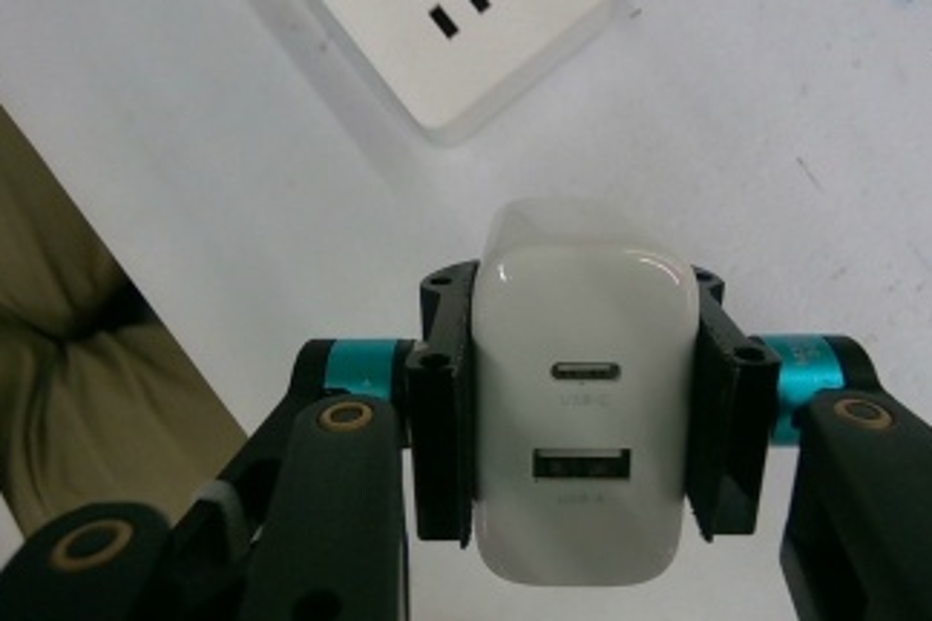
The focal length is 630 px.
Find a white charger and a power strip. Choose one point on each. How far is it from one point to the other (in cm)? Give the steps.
White charger: pixel (588, 294), depth ≈ 8.5 cm
Power strip: pixel (464, 7), depth ≈ 21.5 cm
Gap across the image ≈ 9.9 cm
Depth gap = 21.5 - 8.5 = 13.0 cm
Straight-line distance = √(gap across the image² + depth gap²) = √(9.9² + 13.0²) = 16.3 cm
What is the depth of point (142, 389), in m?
0.38
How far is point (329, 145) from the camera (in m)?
0.25
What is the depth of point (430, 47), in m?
0.22
